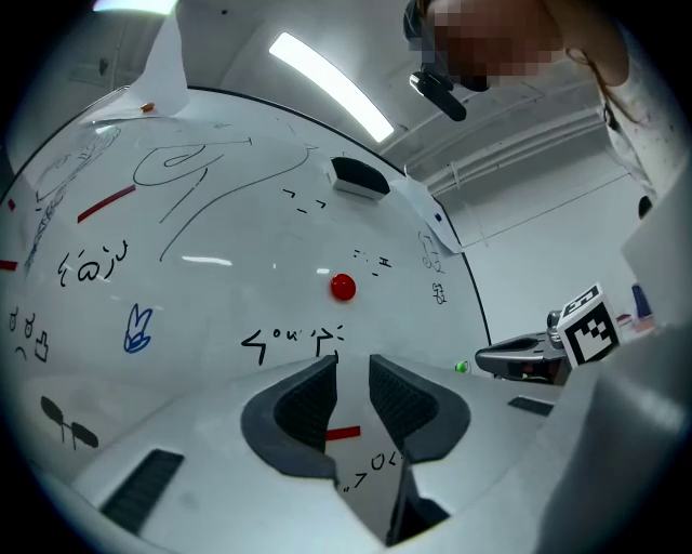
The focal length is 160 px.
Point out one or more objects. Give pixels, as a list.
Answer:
- red stroke (343, 433)

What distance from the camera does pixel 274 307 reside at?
0.134 meters

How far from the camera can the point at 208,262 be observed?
0.115m

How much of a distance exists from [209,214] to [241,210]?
0.034 m

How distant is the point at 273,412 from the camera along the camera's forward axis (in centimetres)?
4.8

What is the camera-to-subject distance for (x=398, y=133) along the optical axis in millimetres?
1283

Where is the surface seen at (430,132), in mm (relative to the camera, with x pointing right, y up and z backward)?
(1072, 1876, -1583)

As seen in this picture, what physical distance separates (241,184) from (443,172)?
2054mm

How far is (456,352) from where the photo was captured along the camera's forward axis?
26.2 cm

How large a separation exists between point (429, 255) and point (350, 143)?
0.363 metres

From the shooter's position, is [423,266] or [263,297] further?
[423,266]

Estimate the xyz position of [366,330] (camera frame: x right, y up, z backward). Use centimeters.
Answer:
(2.0, -6.1, -17.6)

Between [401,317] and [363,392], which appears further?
[401,317]

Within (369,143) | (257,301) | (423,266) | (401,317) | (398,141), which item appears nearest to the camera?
(257,301)

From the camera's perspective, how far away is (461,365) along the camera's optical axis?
0.774 feet

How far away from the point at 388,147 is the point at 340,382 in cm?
198.3

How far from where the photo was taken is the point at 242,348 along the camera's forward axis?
108mm

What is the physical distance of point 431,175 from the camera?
5.264 feet
